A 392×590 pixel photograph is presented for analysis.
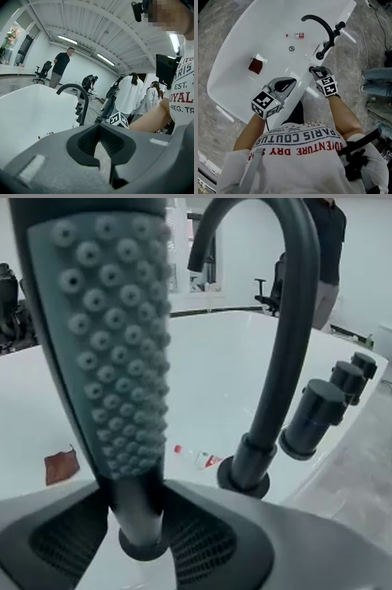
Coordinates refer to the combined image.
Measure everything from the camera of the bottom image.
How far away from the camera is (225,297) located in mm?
3641

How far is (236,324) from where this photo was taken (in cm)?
80.4

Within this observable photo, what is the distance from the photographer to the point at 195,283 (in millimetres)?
3377

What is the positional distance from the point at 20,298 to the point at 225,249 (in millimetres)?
3577

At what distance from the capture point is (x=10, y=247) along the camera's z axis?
4.471 ft

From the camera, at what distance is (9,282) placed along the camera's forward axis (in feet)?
3.611

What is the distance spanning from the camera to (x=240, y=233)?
9.907 feet

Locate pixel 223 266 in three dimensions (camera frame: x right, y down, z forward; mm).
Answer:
(630, -2405, 3263)

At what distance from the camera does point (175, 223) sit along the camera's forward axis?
2.598m

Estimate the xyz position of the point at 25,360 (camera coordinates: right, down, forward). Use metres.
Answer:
(-0.544, -0.109, 0.439)

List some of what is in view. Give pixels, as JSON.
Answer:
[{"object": "curved spout", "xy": [297, 298]}, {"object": "dark round fittings", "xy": [315, 419]}]

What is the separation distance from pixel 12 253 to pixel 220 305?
3.782 m

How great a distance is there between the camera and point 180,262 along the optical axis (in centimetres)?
301.9

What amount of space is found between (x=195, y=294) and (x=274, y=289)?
1459 mm

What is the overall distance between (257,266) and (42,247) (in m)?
4.513
